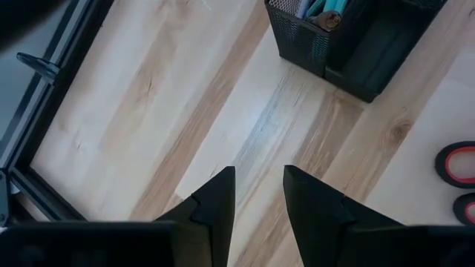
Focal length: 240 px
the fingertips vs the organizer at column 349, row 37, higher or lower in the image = lower
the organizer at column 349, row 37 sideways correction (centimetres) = right: 9.2
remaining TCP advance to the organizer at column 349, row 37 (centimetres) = 14.4
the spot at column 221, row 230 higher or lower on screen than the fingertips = lower
